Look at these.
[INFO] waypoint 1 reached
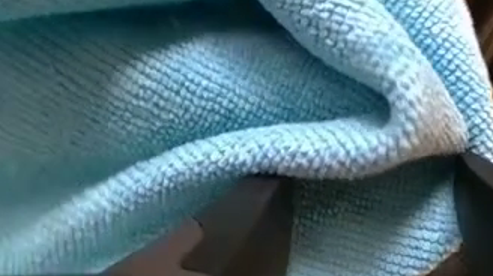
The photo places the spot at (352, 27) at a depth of 9.0 cm.
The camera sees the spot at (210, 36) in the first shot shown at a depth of 10.8 cm.
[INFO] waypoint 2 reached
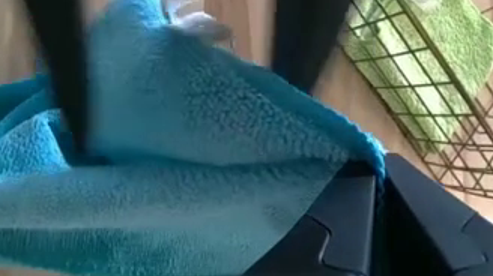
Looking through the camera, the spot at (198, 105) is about 12.4 cm away.
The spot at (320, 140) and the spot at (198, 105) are 3.3 cm apart.
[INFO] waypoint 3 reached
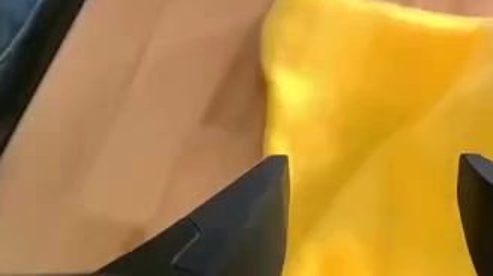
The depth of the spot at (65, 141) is 31.6 cm.
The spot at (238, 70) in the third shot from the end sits 10.5 cm from the camera.
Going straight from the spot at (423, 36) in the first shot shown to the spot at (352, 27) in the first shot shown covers 1.8 cm.
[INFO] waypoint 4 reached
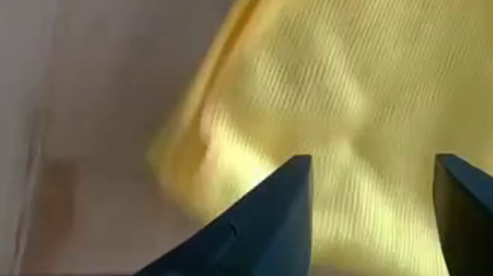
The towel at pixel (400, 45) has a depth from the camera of 19.3 cm.
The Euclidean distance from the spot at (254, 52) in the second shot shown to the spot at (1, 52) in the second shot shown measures 16.2 cm.
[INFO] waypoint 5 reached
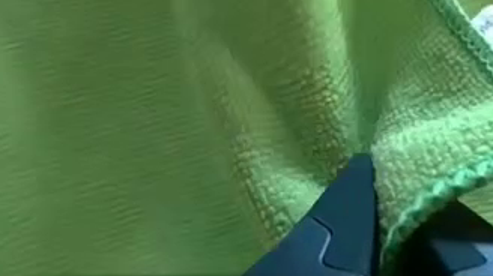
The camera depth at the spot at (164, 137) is 15.4 cm.
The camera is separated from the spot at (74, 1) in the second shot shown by 12.1 cm.
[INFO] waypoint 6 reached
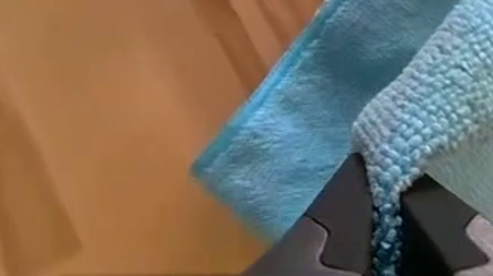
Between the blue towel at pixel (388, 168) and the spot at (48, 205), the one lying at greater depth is the spot at (48, 205).
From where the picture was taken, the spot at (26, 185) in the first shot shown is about 12.2 cm away.
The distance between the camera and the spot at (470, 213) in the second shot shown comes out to 7.2 cm.
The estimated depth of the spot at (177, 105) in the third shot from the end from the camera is 19.1 cm.
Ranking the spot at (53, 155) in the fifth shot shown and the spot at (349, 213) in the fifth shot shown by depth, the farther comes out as the spot at (53, 155) in the fifth shot shown.
